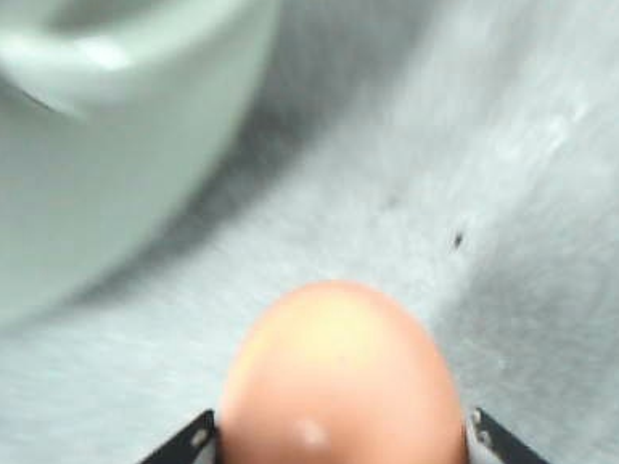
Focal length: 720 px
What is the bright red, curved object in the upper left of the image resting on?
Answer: The curved object in the upper left is pale green rather than bright red, and it appears to rest on a grey surface.
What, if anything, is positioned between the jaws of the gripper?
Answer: A brownish-orange egg appears to be held between the jaws of the gripper.
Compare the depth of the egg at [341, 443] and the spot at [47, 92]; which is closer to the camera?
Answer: The egg at [341, 443].
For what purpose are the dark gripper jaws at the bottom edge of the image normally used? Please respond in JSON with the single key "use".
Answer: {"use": "grasping and holding objects"}
